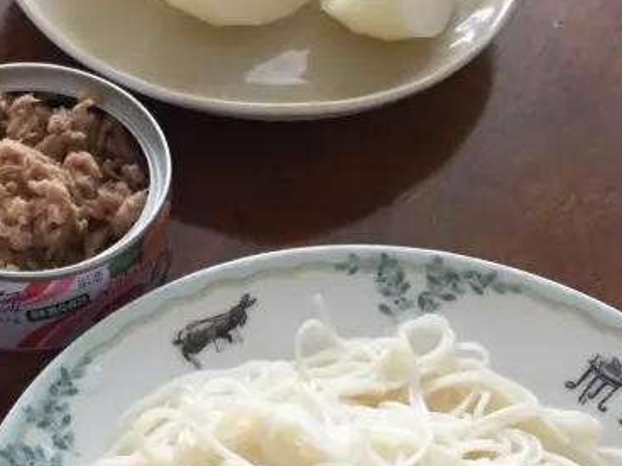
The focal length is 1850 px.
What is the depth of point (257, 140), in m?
0.509
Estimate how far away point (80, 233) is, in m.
0.460
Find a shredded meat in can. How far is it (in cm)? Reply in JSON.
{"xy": [32, 181], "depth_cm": 45.8}
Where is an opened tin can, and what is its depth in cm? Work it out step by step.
Location: (53, 287)
Endpoints: (26, 348), (76, 71)
Span in pixels = sqrt((76 - 26)^2 + (348 - 71)^2) = 281 px
Physical span ≈ 6.9 cm
Distance from the camera = focal length * physical span / span in pixels = 1850 * 6.9 / 281 = 45.4 cm
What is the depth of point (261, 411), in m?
0.426
